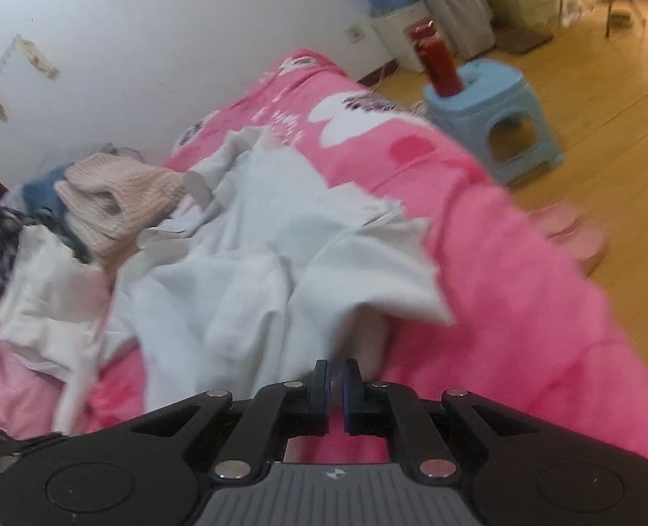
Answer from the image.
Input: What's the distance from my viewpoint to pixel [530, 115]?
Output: 69.8 centimeters
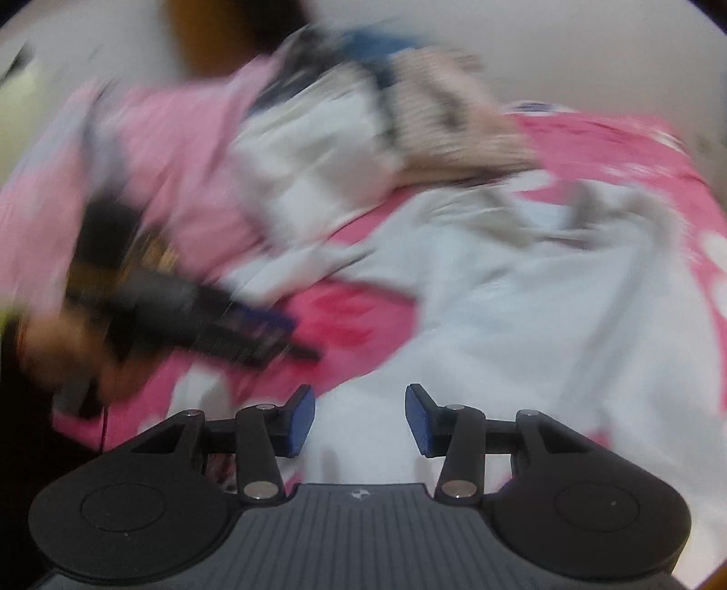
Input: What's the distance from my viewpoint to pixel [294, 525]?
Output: 4.8 centimeters
